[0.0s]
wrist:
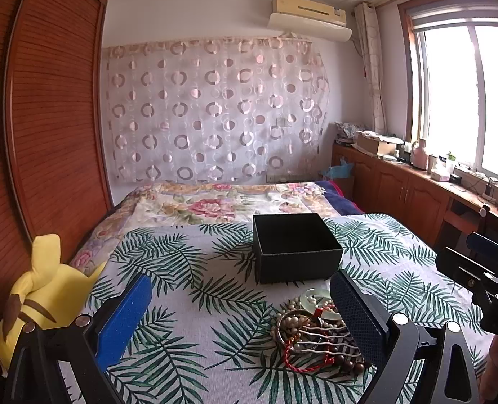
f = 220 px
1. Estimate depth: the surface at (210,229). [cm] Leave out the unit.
47.2
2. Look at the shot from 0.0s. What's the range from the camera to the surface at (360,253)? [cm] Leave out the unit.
38.6
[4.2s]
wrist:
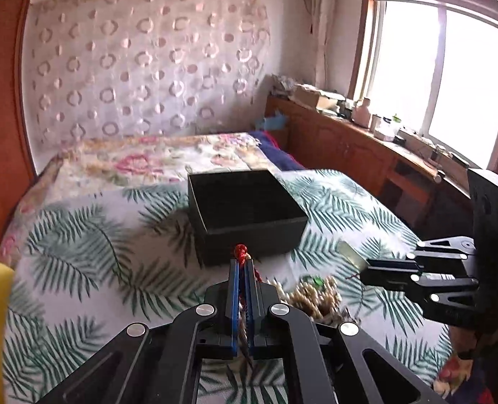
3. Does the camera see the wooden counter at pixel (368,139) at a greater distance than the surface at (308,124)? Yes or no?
No.
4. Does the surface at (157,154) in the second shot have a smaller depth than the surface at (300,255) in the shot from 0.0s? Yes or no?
No.
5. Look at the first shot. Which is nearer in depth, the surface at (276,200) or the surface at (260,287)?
surface at (260,287)
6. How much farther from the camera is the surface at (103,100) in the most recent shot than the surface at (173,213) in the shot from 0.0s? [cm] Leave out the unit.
34.1
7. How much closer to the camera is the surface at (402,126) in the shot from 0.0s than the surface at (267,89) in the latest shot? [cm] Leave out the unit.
49.0
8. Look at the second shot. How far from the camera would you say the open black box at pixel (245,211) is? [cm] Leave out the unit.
33.4
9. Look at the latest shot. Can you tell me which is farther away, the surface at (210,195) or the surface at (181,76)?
surface at (181,76)
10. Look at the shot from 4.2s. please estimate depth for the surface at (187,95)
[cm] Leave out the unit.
184.2
